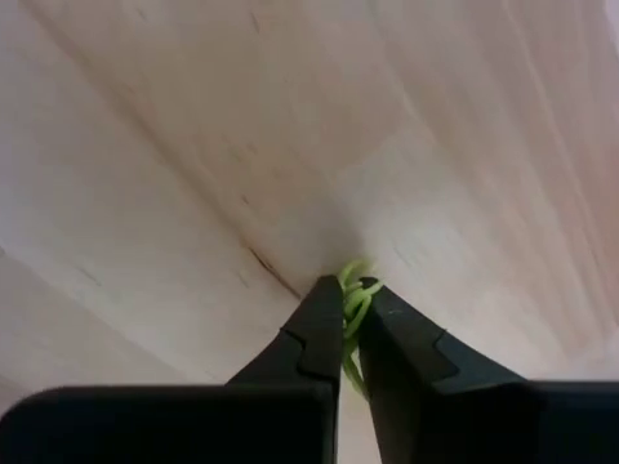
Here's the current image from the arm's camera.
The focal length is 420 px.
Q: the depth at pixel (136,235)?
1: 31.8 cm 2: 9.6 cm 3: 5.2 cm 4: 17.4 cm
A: 2: 9.6 cm
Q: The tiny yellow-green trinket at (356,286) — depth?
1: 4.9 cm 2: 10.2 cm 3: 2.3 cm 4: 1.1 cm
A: 2: 10.2 cm
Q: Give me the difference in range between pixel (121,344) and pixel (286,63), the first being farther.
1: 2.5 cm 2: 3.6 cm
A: 1: 2.5 cm
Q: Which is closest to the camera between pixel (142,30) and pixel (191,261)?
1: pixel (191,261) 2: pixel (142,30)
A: 2: pixel (142,30)
